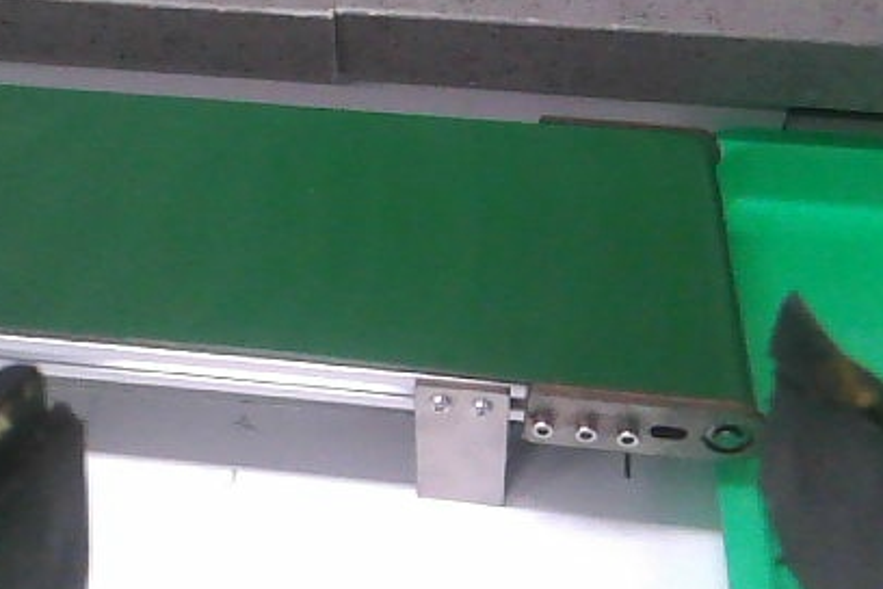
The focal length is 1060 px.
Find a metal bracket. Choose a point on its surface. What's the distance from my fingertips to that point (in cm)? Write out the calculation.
Where the fingertips would meet: pixel (420, 432), depth ≈ 11.7 cm
Metal bracket: pixel (459, 414), depth ≈ 38.0 cm
Ahead = object depth - fingertip depth = 38.0 - 11.7 = 26.3 cm
Right of the fingertips ≈ 2.1 cm
Down from the fingertips ≈ 6.6 cm
Straight-line distance = sqrt(ahead^2 + right^2 + down^2) = sqrt(26.3^2 + 2.1^2 + 6.6^2) = 27.2 cm
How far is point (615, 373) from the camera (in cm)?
37.4
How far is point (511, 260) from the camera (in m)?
0.42
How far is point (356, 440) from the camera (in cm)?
43.7
